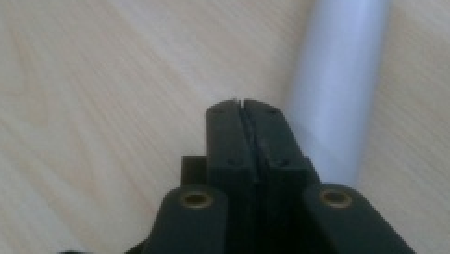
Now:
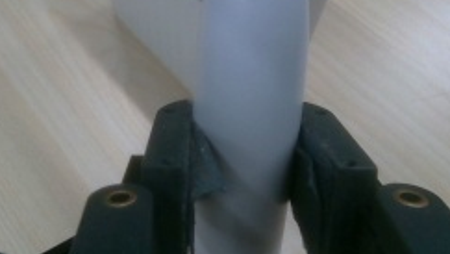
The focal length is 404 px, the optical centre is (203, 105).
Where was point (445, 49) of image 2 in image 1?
out of view
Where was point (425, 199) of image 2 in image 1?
on the gripper
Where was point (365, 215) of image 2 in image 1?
on the gripper
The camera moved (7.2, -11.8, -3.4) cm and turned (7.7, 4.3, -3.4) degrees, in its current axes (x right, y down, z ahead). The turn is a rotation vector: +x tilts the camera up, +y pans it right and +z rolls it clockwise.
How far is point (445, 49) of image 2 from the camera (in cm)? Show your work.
Match in image 1: out of view, so can't triangulate
Estimated depth ≈ 30.9 cm
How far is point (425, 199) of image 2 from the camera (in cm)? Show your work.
Match in image 1: it moves with the camera, so can't triangulate
Estimated depth ≈ 6.9 cm
